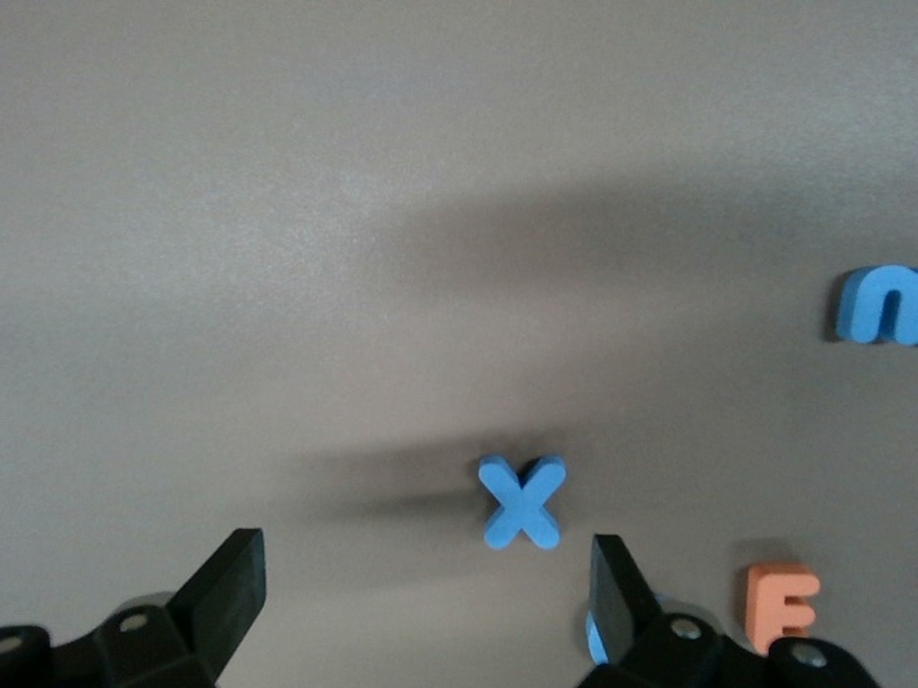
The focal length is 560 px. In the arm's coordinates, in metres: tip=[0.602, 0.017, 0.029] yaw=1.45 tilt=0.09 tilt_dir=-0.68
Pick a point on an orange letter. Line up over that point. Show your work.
Orange letter: pixel (779, 612)
Spot straight below the gripper: (439, 508)
Offset right in the picture ≈ 0.119 m
Offset up in the picture ≈ -0.036 m
Picture right, in the arm's axes = (cos(yaw), sin(yaw)) = (cos(1.45), sin(1.45)) = (0.121, 0.993)
Picture up, in the arm's axes = (-sin(yaw), cos(yaw)) = (-0.993, 0.121)
Move = offset right × picture right + offset up × picture up = 0.119 × (0.121, 0.993) + (-0.036) × (-0.993, 0.121) = (0.050, 0.114) m
Goal = tip + move = (0.602, 0.017) + (0.050, 0.114) = (0.652, 0.131) m
Distance to move = √(0.050² + 0.114²) = 0.124 m
Lined up already (within 0.02 m)? 0.124 ≥ 0.02, so no
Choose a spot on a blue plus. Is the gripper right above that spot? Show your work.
Blue plus: pixel (521, 512)
Spot straight below the gripper: (439, 508)
Offset right in the picture ≈ 0.029 m
Offset up in the picture ≈ 0.003 m
Picture right, in the arm's axes = (cos(yaw), sin(yaw)) = (cos(1.45), sin(1.45)) = (0.121, 0.993)
Picture up, in the arm's axes = (-sin(yaw), cos(yaw)) = (-0.993, 0.121)
Move = offset right × picture right + offset up × picture up = 0.029 × (0.121, 0.993) + 0.003 × (-0.993, 0.121) = (0.001, 0.029) m
Goal = tip + move = (0.602, 0.017) + (0.001, 0.029) = (0.603, 0.046) m
Distance to move = √(0.001² + 0.029²) = 0.029 m
Lined up (within 0.02 m)? 0.029 ≥ 0.02, so no
